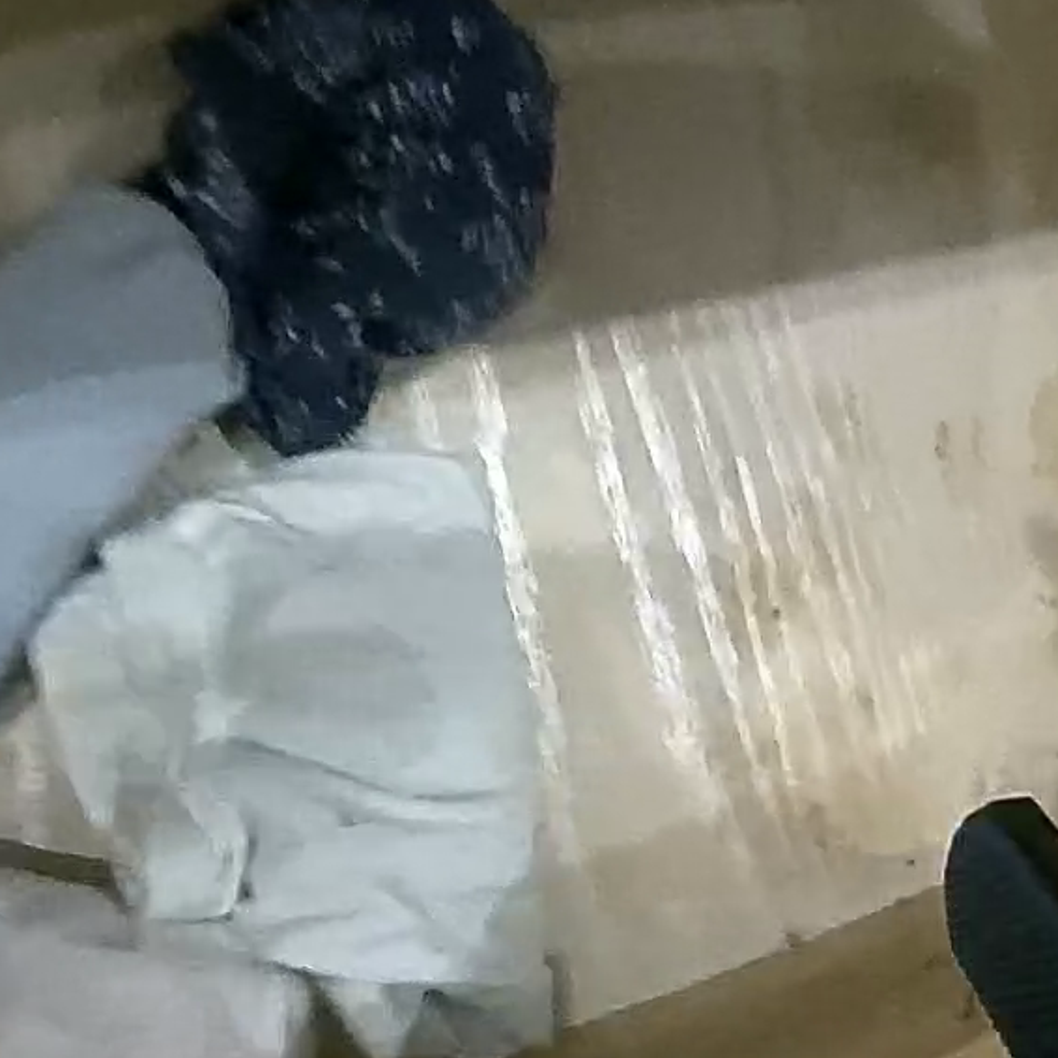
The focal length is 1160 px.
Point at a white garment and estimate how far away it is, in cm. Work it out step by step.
Position in the image: (290, 722)
Edges: (98, 824), (534, 727)
Size in pixels = √((534 − 98)² + (824 − 727)²) = 447 px
Real size ≈ 8.2 cm
Depth = focal length × real size ÷ size in pixels = 1160 × 8.2 ÷ 447 = 21.3 cm
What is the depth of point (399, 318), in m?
0.200
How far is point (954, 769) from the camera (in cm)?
24.0
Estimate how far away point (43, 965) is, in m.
0.168
